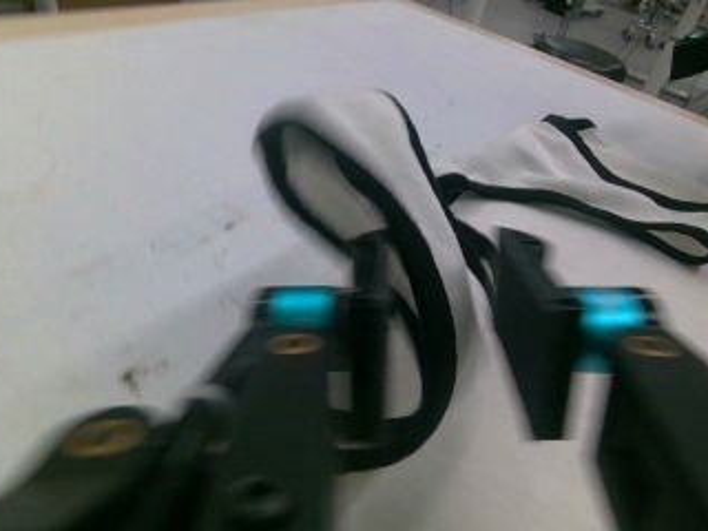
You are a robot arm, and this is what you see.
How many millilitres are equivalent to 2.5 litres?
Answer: 2,500 millilitres.
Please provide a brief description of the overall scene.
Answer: A strip of white fabric with black edging lies curled and twisted on a pale work surface. Dark gripper jaws with teal sections appear blurred in the foreground. A room with a dark round stool seat is partly visible in the upper right background.
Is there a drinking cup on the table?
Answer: No, there is no drinking cup on the table.
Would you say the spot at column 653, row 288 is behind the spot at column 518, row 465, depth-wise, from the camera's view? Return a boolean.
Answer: True
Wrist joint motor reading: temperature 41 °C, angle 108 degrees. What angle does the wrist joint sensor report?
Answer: 108 degrees.
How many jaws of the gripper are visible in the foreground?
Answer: Two jaws.
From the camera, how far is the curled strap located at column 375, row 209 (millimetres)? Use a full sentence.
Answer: The range from the camera to the curled strap located at column 375, row 209 is 113 millimetres.
